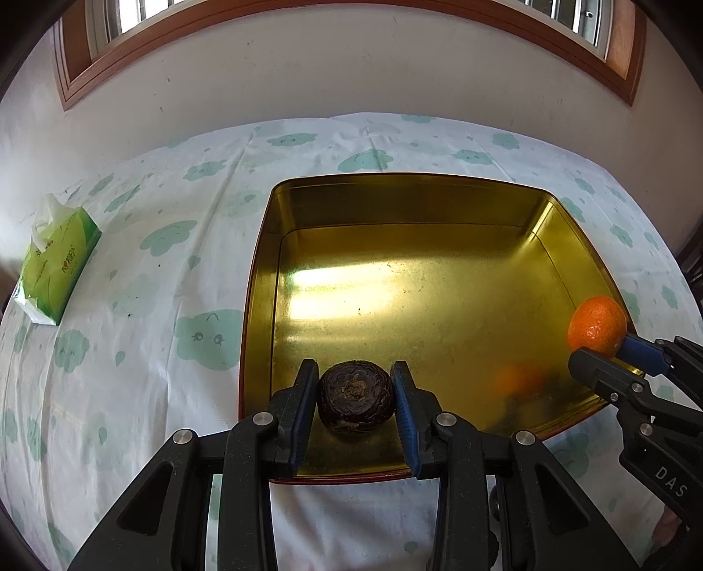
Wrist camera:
Say the depth of the dark wrinkled fruit at column 356, row 395. In mm, please. -> 101
Say the depth of the desk at column 132, row 272. In mm, please. -> 189
Say the depth of the point at column 587, row 298. In mm, please. -> 157
Say the depth of the point at column 376, row 97. In mm, please. -> 428
Say the depth of the point at column 264, row 79. In mm, please. -> 376
Say the depth of the point at column 418, row 505. In mm, please. -> 107
